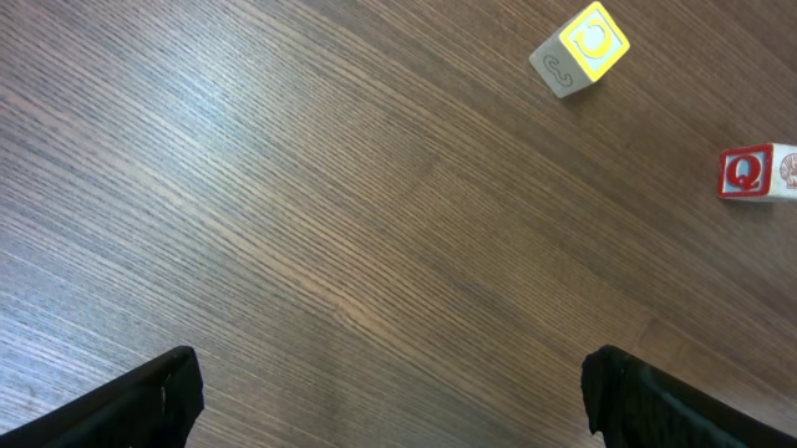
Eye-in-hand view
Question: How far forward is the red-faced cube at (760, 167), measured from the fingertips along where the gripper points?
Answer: 14.9cm from the fingertips.

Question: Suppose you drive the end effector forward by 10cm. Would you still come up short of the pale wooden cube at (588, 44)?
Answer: Yes

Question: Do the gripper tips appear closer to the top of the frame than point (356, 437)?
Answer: Yes.

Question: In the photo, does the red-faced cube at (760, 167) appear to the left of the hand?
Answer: No

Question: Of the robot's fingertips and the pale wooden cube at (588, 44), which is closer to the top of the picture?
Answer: The pale wooden cube at (588, 44) is closer to the top edge than the robot's fingertips.

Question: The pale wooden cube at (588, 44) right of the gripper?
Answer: Yes

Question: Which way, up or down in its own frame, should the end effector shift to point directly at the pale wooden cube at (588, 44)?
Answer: Go up.

